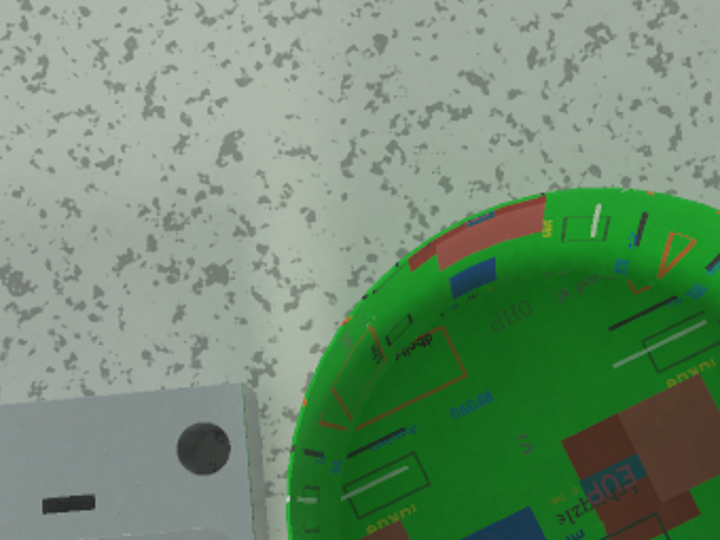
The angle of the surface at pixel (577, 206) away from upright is 2 degrees.
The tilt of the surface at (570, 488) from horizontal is 0 degrees.
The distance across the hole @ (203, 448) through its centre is 23 millimeters.
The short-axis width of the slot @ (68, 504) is 7 millimeters.
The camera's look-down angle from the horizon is 78 degrees.
